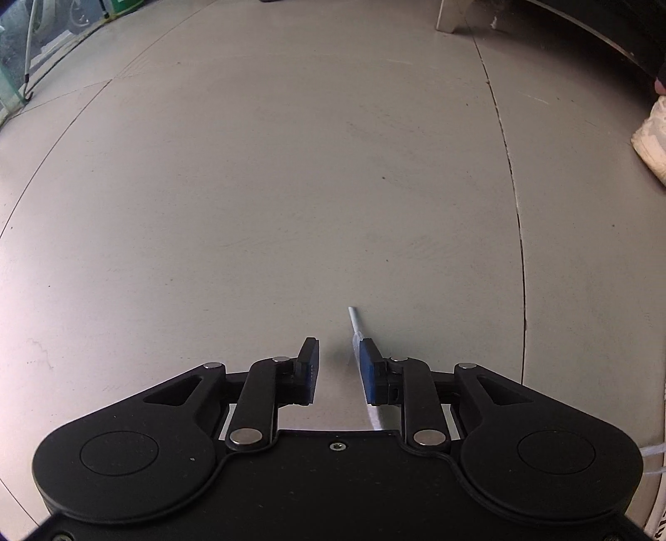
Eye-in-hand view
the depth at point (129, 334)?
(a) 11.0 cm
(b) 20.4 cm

b

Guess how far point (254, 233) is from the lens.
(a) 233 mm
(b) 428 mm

a

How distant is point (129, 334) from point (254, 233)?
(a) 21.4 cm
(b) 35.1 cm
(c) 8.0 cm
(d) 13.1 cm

d

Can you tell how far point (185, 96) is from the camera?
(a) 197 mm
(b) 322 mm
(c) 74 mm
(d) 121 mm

b

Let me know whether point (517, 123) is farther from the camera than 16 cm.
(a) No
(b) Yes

b

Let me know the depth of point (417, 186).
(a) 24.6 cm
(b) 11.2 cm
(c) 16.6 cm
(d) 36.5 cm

a

